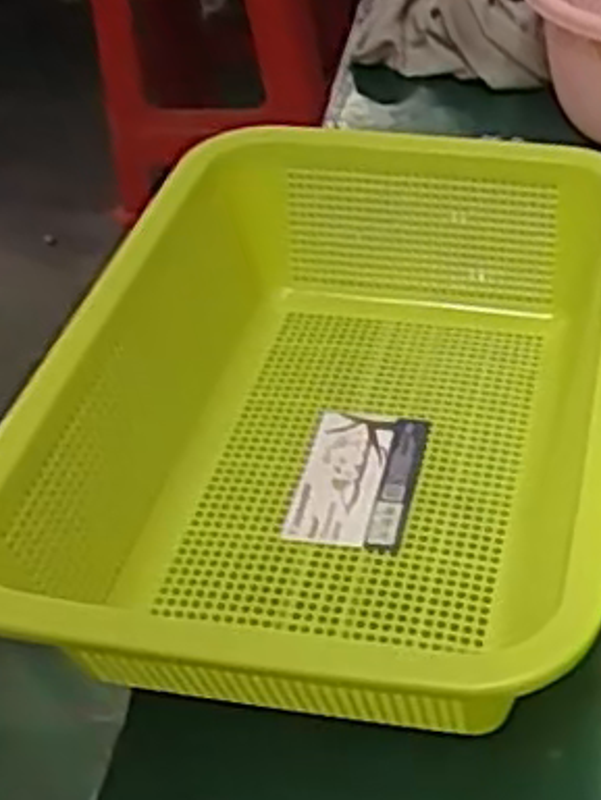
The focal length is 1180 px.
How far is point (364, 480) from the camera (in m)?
0.450
